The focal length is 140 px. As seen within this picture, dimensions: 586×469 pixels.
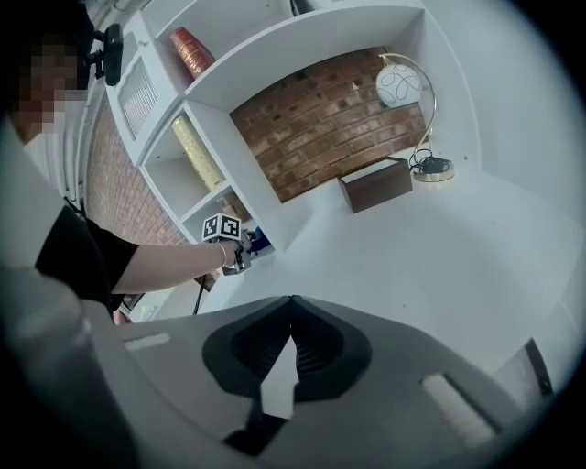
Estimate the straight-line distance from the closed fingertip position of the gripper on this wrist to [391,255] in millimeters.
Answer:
230

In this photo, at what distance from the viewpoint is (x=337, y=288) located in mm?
237

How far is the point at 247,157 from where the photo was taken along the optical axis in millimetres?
438

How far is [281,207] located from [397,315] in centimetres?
50.2

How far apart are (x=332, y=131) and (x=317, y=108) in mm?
112

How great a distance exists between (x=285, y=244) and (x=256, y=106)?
56.6 cm

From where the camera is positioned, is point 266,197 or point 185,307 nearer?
point 266,197

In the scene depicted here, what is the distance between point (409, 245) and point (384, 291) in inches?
4.36

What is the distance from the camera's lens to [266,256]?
45.2 centimetres

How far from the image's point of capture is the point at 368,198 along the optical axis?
0.373 m

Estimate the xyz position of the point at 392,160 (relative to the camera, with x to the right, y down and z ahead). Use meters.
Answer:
(0.330, -0.230, 0.375)

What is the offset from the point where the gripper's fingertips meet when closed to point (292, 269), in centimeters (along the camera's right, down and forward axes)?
(0.6, 4.7, 23.5)

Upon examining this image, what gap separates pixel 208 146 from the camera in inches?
10.82

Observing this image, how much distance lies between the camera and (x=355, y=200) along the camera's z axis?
38.0cm

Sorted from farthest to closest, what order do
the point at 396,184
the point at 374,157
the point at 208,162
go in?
the point at 374,157 → the point at 396,184 → the point at 208,162

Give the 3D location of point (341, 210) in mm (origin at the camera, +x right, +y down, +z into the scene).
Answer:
(166, -69, 462)

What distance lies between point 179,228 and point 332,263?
511 millimetres

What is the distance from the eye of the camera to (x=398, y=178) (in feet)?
1.076

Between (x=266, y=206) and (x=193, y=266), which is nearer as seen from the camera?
(x=193, y=266)

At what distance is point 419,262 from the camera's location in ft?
0.605

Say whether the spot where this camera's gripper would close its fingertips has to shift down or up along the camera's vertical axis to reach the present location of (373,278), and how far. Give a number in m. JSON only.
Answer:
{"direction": "down", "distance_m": 0.030}

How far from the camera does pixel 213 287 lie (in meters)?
0.452

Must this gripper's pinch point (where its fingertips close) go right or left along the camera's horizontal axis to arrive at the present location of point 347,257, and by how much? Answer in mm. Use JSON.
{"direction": "right", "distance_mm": 124}

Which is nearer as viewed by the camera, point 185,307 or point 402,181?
point 402,181

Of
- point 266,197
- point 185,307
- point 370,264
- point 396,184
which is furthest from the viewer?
point 185,307

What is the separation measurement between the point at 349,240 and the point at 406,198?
22.4 cm

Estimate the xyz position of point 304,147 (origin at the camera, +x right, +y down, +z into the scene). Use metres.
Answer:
(0.048, -0.345, 0.526)
